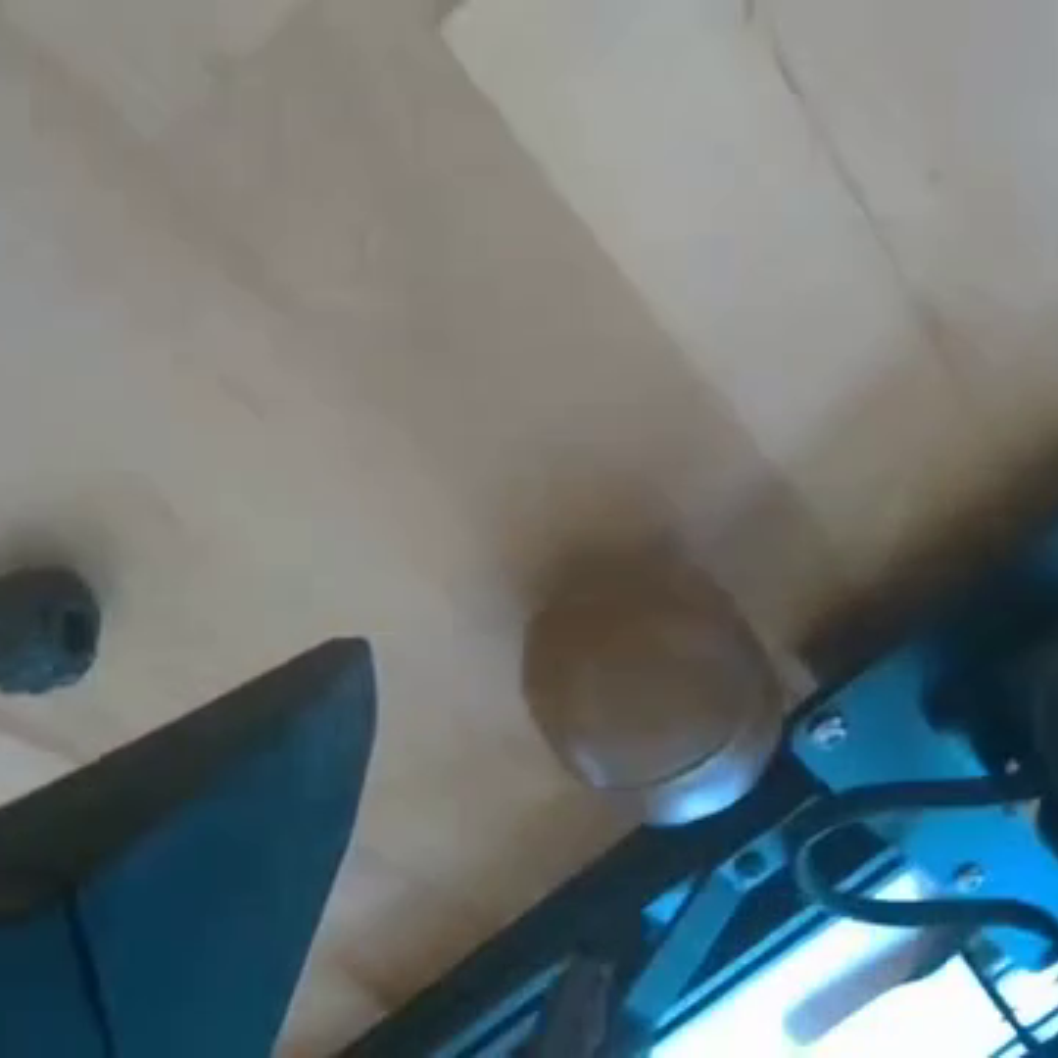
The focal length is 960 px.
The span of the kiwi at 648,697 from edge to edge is 4.7 cm.
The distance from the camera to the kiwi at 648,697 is 19.1 cm.
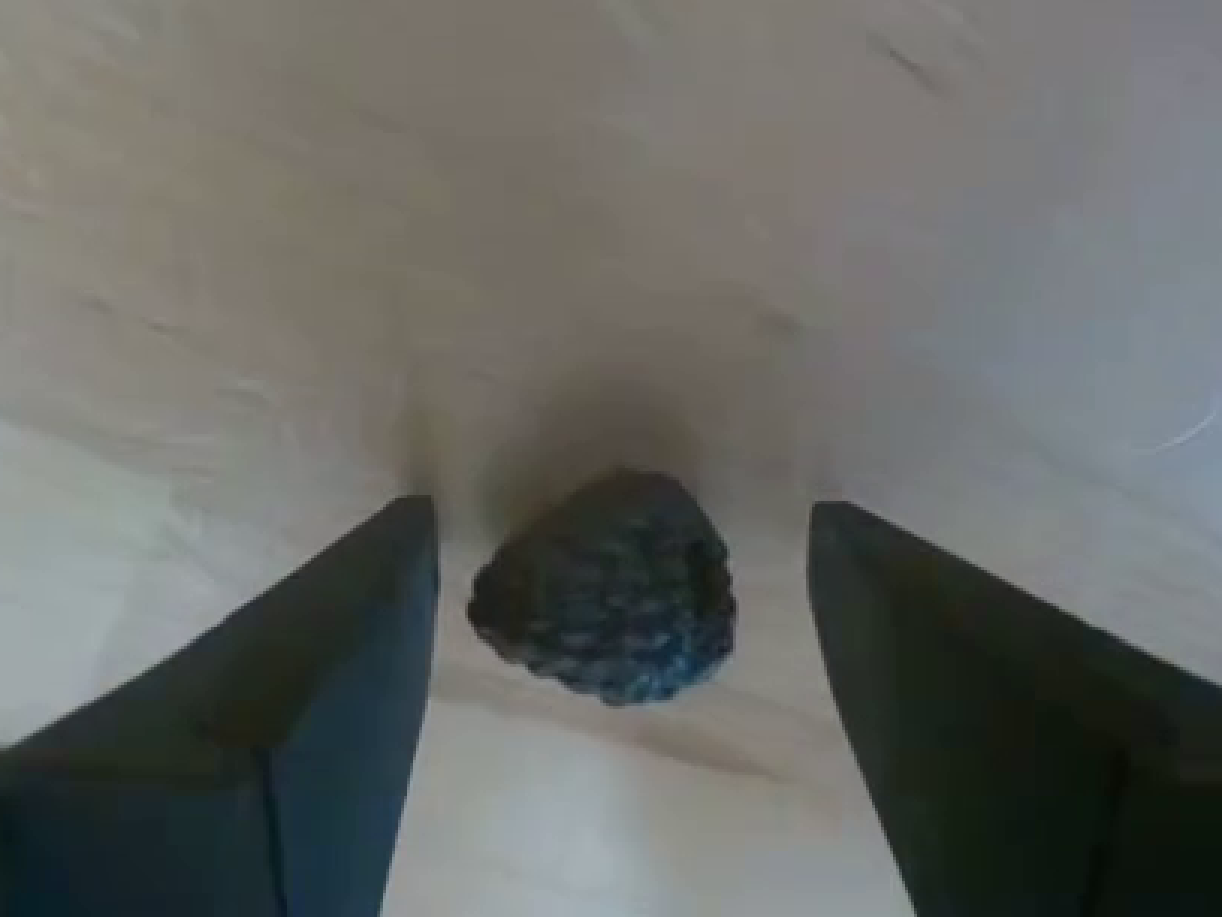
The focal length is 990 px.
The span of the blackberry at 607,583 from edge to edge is 2.5 cm.
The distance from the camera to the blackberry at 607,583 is 10.1 cm.
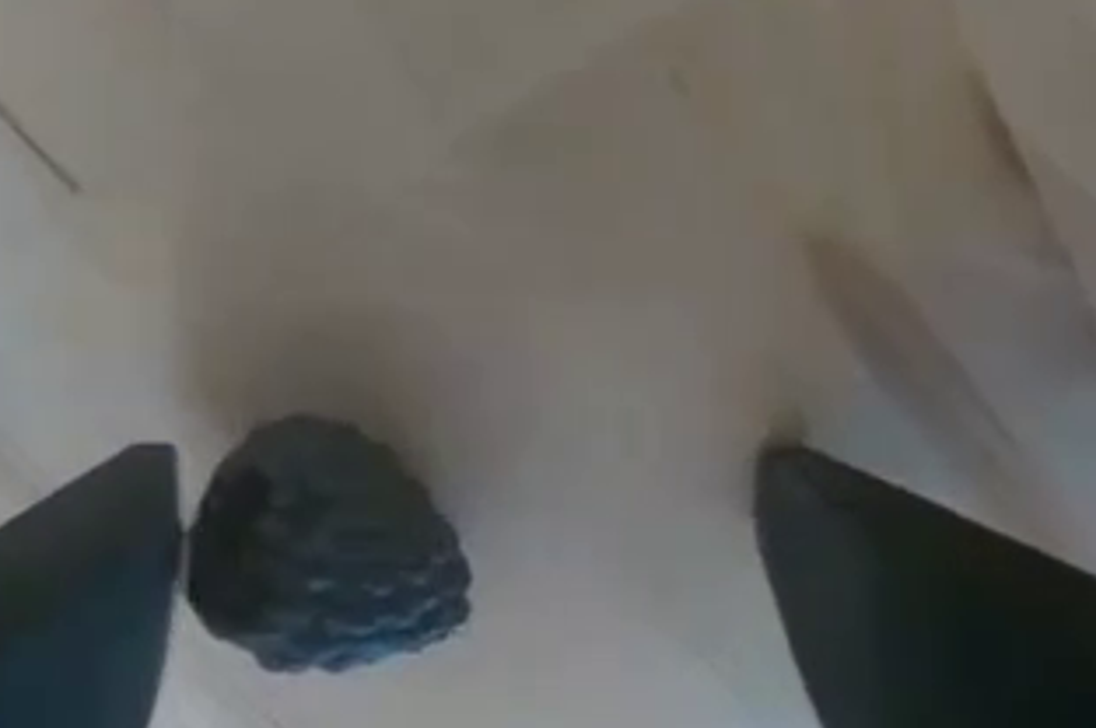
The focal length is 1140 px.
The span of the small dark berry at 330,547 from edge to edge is 2.4 cm.
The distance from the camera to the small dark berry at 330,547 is 9.6 cm.
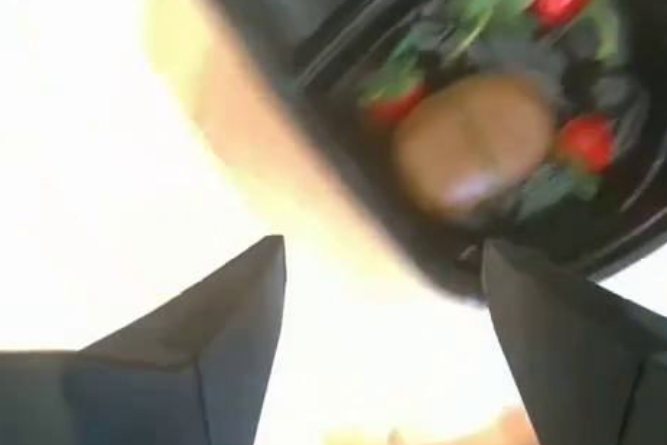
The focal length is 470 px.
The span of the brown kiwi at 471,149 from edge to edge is 6.6 cm.
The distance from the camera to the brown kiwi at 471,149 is 18.2 cm.
